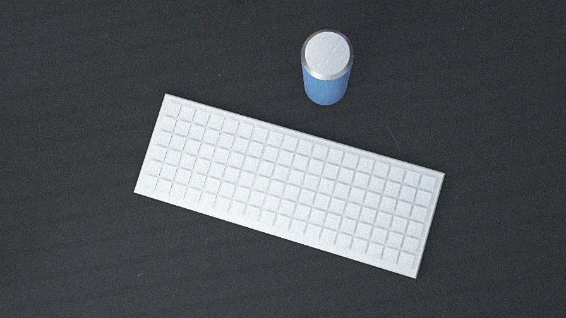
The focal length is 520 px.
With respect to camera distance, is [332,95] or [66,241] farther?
[66,241]

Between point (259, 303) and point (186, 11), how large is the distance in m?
0.385

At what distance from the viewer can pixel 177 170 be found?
2.109 feet

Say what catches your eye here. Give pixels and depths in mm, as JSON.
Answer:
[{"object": "keyboard", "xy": [291, 185], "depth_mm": 632}, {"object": "can", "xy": [326, 65], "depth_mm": 521}]

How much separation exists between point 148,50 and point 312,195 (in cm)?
28.3

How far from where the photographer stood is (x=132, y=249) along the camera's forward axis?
0.651m

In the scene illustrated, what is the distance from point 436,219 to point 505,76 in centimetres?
19.6

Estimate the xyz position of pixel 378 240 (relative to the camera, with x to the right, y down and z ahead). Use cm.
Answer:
(11.3, 9.6, 61.5)

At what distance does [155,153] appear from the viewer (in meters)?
0.644

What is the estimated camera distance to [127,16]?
2.236 ft

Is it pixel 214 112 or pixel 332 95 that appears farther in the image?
pixel 214 112

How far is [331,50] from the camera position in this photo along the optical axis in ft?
1.712

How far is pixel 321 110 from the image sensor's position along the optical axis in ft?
2.140

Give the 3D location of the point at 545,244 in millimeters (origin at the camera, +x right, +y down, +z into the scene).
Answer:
(312, 102, 619)

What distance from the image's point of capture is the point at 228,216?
633 millimetres

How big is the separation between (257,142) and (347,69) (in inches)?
6.58

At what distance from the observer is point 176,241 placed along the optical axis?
649 mm
